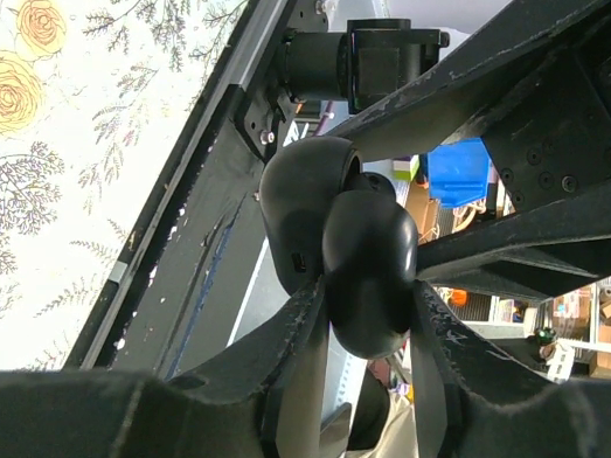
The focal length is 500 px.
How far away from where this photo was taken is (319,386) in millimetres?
126

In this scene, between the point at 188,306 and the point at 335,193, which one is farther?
the point at 188,306

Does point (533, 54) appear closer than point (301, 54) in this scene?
Yes

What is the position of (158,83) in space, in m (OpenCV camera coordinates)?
(-0.096, -0.097, 0.349)

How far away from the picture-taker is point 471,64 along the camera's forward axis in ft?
0.455

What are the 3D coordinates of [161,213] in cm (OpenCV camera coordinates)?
(-9.8, -1.1, 36.7)

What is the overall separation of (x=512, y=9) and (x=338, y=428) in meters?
0.701

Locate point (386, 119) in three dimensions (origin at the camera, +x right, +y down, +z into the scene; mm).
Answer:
(24, -32, 147)

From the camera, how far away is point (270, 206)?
0.132m

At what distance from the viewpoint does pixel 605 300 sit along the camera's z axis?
3474 millimetres

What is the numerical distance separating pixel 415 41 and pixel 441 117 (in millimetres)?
275

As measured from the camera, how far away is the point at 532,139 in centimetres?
17.3

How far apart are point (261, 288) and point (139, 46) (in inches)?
9.82

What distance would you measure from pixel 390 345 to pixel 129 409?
0.339 feet

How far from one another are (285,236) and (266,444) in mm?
72

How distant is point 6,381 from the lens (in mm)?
37

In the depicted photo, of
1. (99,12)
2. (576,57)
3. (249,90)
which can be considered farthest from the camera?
(249,90)

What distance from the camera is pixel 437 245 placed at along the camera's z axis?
5.29 inches

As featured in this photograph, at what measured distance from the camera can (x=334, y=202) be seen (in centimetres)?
12.0

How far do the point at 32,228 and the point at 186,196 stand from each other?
12.2 cm

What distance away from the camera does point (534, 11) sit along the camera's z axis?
0.133m

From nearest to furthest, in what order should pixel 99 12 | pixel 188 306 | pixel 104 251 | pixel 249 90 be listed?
1. pixel 99 12
2. pixel 104 251
3. pixel 188 306
4. pixel 249 90

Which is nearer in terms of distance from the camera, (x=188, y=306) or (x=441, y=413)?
(x=441, y=413)
